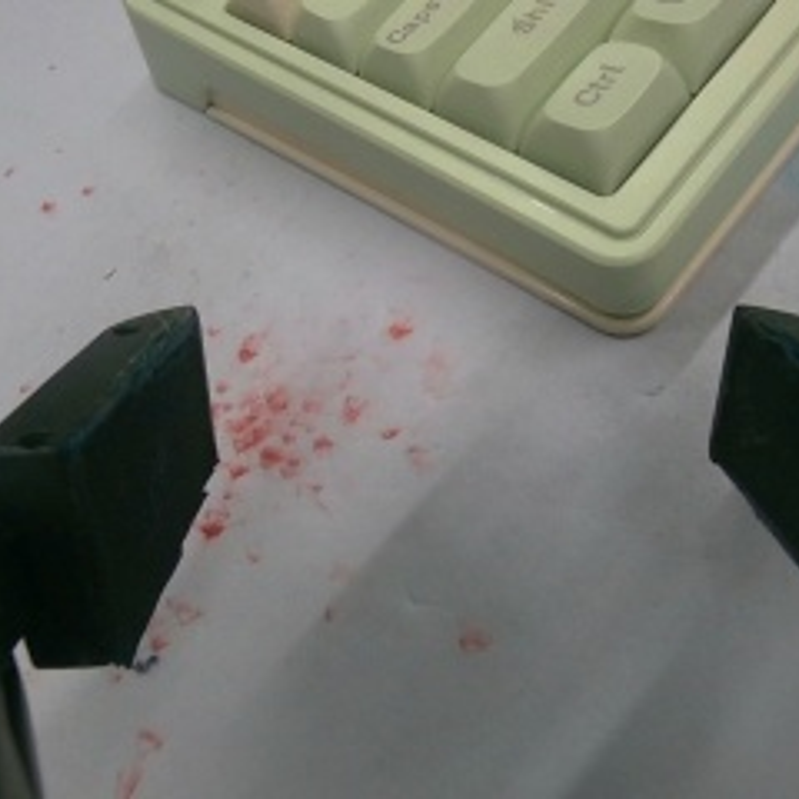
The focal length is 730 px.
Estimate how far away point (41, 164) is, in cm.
19.3
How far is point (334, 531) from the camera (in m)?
0.12
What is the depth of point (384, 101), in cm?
12.8
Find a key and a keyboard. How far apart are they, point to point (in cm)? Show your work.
Key: at (620, 101), depth ~ 10.8 cm
Keyboard: at (570, 131), depth ~ 10.9 cm
Difference across the image ~ 0.8 cm
Depth difference = 10.9 - 10.8 = 0.1 cm
Straight-line distance = sqrt(difference across the image**2 + depth difference**2) = sqrt(0.8**2 + 0.1**2) = 0.8 cm
